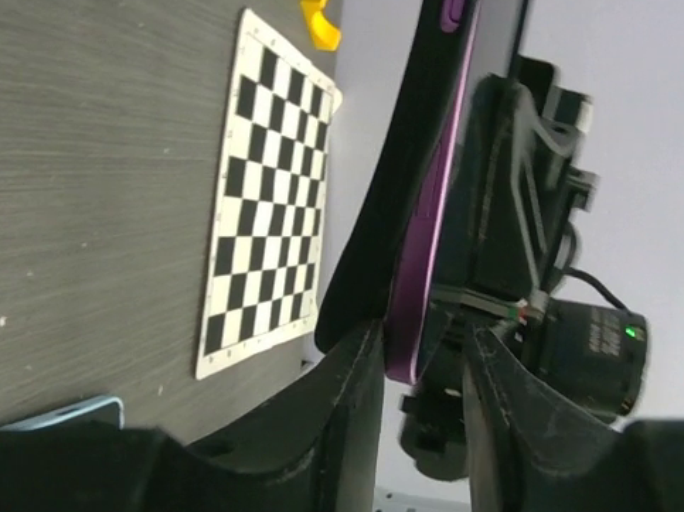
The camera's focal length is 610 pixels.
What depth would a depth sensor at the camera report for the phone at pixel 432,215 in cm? 13.8 centimeters
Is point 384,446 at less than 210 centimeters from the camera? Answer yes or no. Yes
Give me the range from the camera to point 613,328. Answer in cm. 29.8 centimeters
